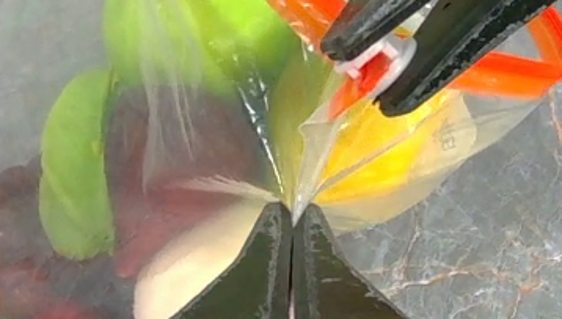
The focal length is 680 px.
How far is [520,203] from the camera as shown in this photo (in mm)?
402

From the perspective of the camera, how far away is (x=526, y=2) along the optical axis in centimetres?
10.9

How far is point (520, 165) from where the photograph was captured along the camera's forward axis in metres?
0.415

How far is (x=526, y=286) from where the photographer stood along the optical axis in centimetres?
37.6

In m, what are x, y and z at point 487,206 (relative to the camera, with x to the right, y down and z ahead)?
(0.121, 0.027, 0.396)

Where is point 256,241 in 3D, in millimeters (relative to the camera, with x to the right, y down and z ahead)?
(-4, 14, 118)

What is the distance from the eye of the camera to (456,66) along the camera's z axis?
0.386 feet

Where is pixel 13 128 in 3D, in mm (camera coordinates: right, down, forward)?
(-142, -17, 365)

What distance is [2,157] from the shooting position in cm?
35.5

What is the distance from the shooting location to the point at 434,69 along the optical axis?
11.9 cm

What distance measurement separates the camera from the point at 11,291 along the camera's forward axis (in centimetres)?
31.6

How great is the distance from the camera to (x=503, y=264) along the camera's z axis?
380 millimetres
